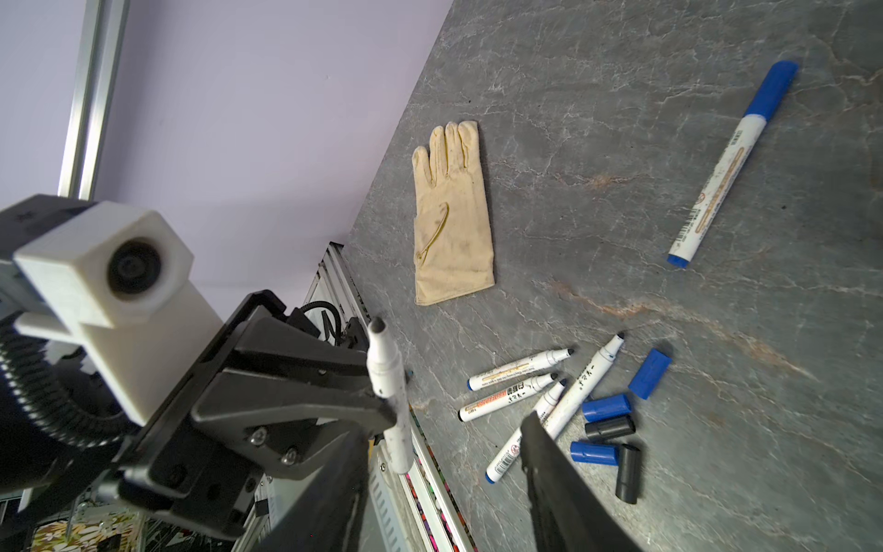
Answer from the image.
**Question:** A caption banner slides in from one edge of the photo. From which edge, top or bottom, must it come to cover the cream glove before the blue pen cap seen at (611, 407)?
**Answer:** Top

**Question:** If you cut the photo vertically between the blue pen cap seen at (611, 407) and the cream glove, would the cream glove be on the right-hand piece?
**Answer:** No

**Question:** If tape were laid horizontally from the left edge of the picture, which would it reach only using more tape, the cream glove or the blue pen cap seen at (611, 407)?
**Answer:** The blue pen cap

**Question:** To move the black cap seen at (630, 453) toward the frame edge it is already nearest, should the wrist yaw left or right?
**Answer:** Left

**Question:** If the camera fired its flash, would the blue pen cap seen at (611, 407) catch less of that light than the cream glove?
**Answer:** No

